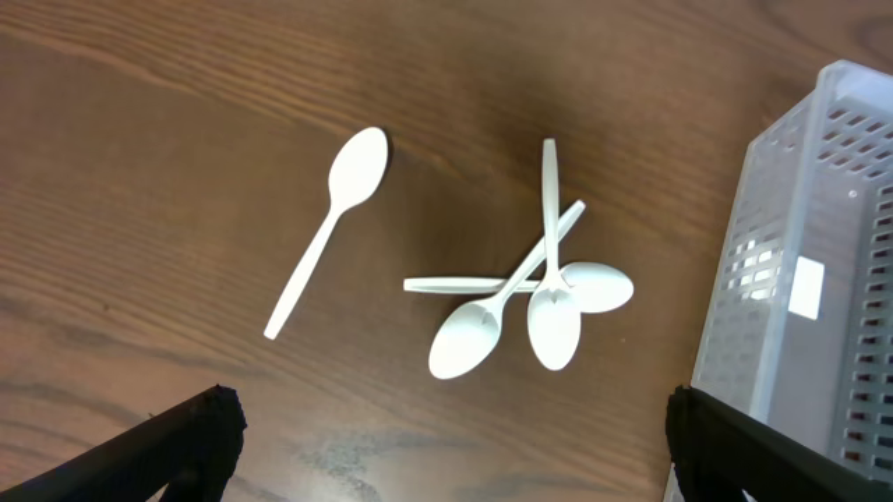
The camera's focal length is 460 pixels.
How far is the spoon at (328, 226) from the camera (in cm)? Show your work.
Real span ≈ 16.8 cm
Endpoints: (273, 337), (377, 129)
Apparent span = √((377 − 273)² + (337 − 129)²) = 233 px
Depth = focal length × real span ÷ apparent span = 460 × 16.8 ÷ 233 = 33.2 cm
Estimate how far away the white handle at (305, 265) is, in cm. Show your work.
Real span ≈ 10.1 cm
Endpoints: (268, 336), (335, 211)
Apparent span = √((335 − 268)² + (336 − 211)²) = 142 px
Depth = focal length × real span ÷ apparent span = 460 × 10.1 ÷ 142 = 32.7 cm
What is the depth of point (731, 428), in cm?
7.4
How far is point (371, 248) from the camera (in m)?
0.334
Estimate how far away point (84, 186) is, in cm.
33.4
